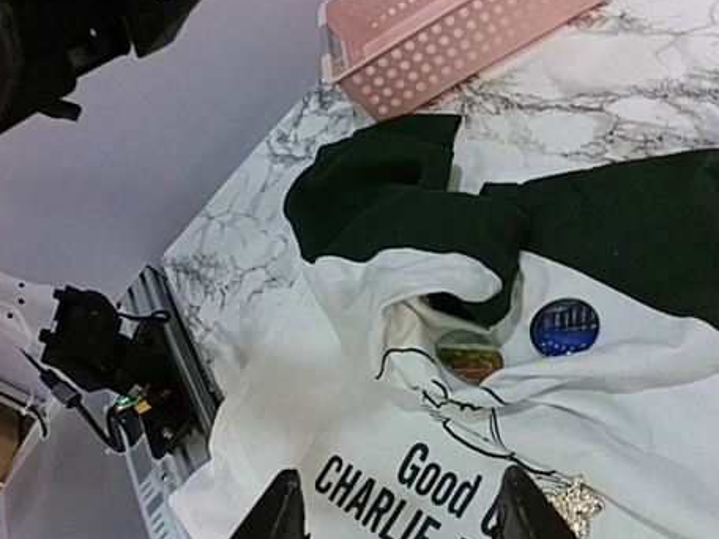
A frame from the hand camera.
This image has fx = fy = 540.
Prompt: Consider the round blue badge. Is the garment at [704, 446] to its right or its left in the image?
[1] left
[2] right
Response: 2

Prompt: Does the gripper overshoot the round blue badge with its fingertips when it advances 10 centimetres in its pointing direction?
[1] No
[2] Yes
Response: 1

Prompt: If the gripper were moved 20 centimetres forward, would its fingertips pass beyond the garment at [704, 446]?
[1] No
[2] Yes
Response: 2

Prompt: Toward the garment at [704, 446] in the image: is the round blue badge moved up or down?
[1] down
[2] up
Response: 1

